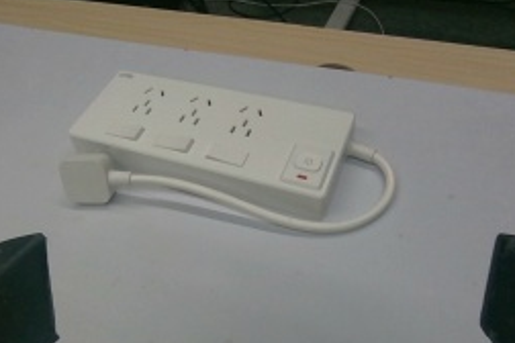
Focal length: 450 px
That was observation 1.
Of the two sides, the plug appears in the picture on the left.
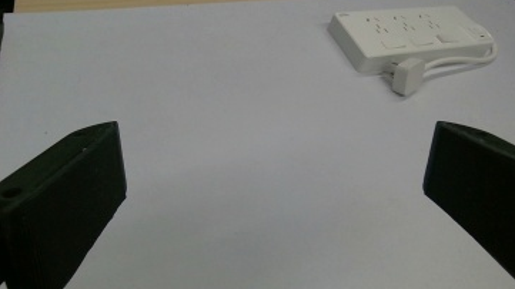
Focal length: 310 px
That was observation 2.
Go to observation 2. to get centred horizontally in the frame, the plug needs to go left.
